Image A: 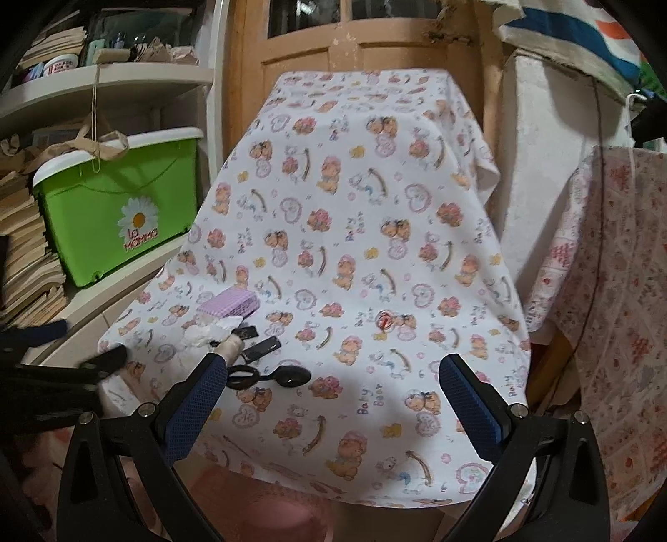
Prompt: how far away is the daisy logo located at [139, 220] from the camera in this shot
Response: Looking through the camera, the daisy logo located at [139, 220] is about 442 mm away.

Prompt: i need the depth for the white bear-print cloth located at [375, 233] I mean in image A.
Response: The range from the camera to the white bear-print cloth located at [375, 233] is 324 mm.

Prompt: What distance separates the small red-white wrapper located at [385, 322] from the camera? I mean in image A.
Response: Measured from the camera, the small red-white wrapper located at [385, 322] is 336 mm away.

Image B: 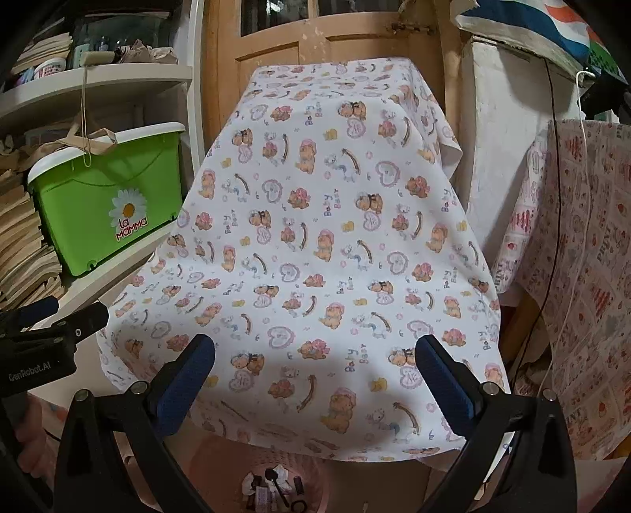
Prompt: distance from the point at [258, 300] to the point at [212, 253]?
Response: A string stretched from the point at [258, 300] to the point at [212, 253] would measure 137 mm.

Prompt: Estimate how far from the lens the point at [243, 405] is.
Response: In this image, the depth of the point at [243, 405] is roughly 197 mm.

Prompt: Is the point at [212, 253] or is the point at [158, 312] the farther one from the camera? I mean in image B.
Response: For the point at [212, 253] versus the point at [158, 312], the deeper object is the point at [212, 253].

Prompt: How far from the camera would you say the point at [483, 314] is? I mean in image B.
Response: The camera sees the point at [483, 314] at a depth of 272 mm.

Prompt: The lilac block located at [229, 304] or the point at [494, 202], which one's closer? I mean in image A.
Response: The nearer to the camera, of the point at [494, 202] and the lilac block located at [229, 304], is the lilac block located at [229, 304].

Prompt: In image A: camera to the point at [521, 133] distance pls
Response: The camera is separated from the point at [521, 133] by 303 mm.

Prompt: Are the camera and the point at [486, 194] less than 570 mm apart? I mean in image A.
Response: Yep

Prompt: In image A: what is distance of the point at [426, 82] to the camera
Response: Measured from the camera, the point at [426, 82] is 327 mm away.

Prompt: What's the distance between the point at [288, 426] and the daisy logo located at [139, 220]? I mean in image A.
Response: Going straight from the point at [288, 426] to the daisy logo located at [139, 220] covers 534 mm.

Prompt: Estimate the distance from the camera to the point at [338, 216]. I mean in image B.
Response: The camera is separated from the point at [338, 216] by 341 mm.

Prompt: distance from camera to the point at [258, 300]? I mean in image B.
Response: Seen from the camera, the point at [258, 300] lies at a depth of 331 mm.

